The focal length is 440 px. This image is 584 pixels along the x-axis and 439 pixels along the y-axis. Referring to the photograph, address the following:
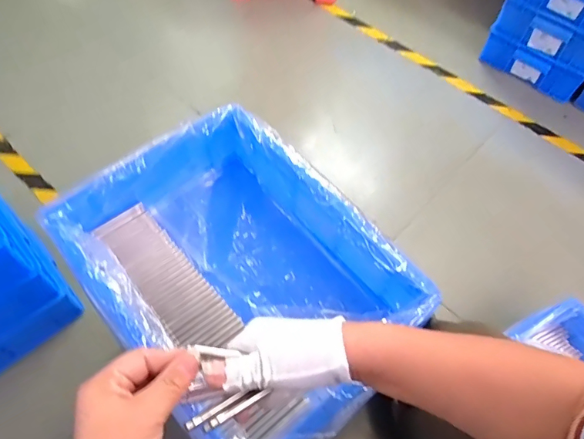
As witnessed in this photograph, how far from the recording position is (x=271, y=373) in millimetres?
334

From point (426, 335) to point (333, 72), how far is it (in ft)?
4.012

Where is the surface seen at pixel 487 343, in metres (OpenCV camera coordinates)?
(0.166, 0.105, 0.365)

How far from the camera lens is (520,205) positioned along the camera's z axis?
116.9 centimetres

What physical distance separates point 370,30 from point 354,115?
33.2 centimetres

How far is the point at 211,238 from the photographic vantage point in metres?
0.651

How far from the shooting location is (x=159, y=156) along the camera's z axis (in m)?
0.605

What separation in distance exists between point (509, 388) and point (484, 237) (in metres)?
0.951

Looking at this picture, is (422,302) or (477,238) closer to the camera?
(422,302)

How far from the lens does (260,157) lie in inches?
25.09

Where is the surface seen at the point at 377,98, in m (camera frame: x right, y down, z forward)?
(0.250, -0.352, 1.270)

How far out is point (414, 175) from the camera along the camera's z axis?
1269 millimetres

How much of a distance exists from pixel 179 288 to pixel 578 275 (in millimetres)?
1061

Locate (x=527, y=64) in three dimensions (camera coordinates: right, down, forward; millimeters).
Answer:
(658, -433, 1212)

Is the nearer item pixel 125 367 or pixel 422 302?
pixel 125 367

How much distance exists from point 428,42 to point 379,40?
276mm

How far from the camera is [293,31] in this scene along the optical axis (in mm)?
1521

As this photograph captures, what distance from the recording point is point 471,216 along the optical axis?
4.063ft

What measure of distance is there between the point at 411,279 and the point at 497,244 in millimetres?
808

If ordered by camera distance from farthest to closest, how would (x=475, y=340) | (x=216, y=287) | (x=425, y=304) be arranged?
1. (x=216, y=287)
2. (x=425, y=304)
3. (x=475, y=340)

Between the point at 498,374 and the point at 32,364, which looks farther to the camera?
the point at 32,364

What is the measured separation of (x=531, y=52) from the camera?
1.185 metres

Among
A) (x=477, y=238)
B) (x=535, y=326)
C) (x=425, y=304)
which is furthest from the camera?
(x=477, y=238)
